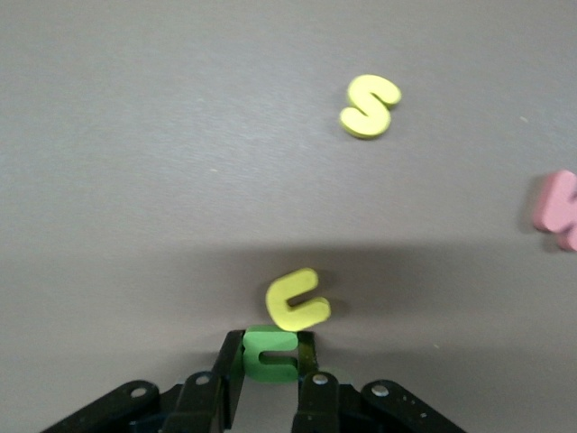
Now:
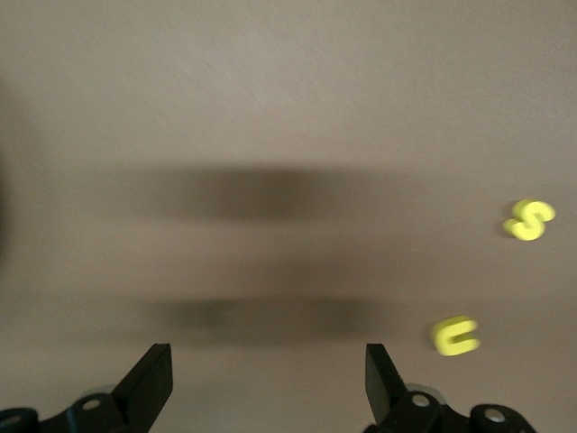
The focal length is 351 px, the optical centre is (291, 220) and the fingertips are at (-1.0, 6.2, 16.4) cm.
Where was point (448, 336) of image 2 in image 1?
[282, 299]
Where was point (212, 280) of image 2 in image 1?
out of view
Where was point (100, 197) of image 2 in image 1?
out of view
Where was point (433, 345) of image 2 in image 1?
[267, 312]
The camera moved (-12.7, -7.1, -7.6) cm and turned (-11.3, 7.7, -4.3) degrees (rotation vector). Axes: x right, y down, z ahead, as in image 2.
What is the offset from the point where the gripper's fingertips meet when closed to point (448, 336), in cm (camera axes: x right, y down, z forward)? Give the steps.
Same point in image 1: (282, 299)
Lens distortion: small
With the camera's turn undone = (282, 299) rotated by (11.3, -7.7, 4.3) degrees = (232, 226)
Disparity in x = 232 − 448 = -216 px
Pixels from centre = 232 − 291 = -59 px
Depth = (focal length × move right − pixels from centre × move ahead) ÷ disparity = (351 × (-12.7) − (-59) × (-7.6)) ÷ (-216) = (-4457.7 − 448.4) ÷ (-216) = -4906.1 ÷ (-216) = 22.7 cm
Right of the camera ≈ 10.3 cm
Down from the camera ≈ 7.6 cm
From the fingertips = (right, down, depth) − fingertips = (10.3, 7.6, 22.7) − (-1.0, 6.2, 16.4) = (11.3, 1.4, 6.3) cm
Would the fingertips close on that exact spot? no
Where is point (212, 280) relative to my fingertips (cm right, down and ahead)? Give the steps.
Same point in image 1: out of view, so can't triangulate
Depth ≈ 20.9 cm
Right of the camera = (x − centre x) × depth ÷ focal length = (212 − 291) × 20.9 ÷ 351 = -4.7 cm
Down from the camera = (y − centre y) × depth ÷ focal length = (280 − 220) × 20.9 ÷ 351 = 3.6 cm
From the fingertips = (right, down, depth) − fingertips = (-4.7, 3.6, 20.9) − (-1.0, 6.2, 16.4) = (-3.7, -2.6, 4.5) cm
Would the fingertips close on that exact spot? no
